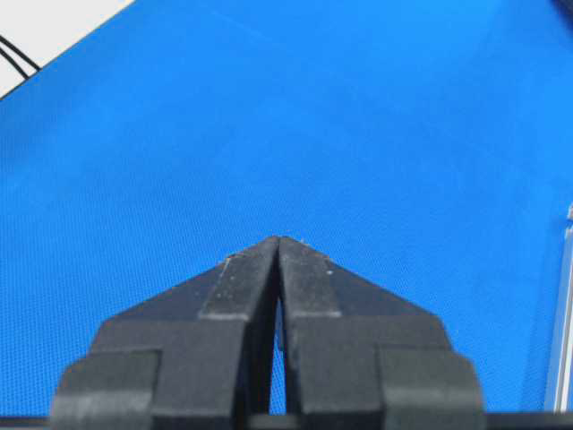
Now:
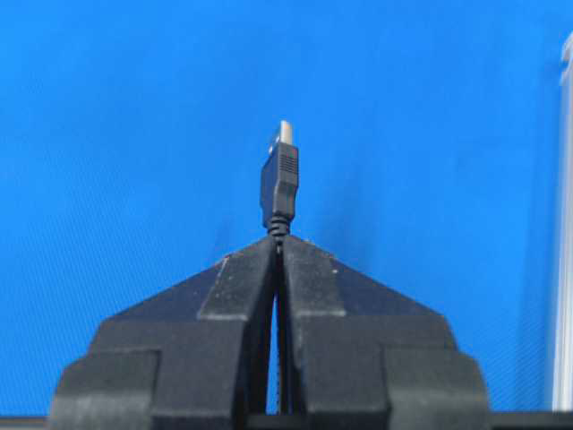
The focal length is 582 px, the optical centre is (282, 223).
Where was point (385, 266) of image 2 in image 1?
hidden
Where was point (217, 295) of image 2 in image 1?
on the gripper
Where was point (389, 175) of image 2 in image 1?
[421, 293]
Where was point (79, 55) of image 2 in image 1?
[170, 137]
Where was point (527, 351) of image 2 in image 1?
out of view
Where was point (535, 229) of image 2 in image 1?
[540, 365]
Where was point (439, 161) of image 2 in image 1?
[464, 289]
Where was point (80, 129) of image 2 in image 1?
[163, 202]
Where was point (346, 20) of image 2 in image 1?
[398, 151]
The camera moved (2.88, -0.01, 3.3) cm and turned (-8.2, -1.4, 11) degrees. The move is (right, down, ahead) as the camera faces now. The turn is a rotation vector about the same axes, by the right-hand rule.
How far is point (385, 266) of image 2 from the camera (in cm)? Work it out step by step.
In image 1: hidden, so can't triangulate
Depth ≈ 21.6 cm
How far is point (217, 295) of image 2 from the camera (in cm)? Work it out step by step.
In image 1: it moves with the camera, so can't triangulate
Depth ≈ 10.5 cm
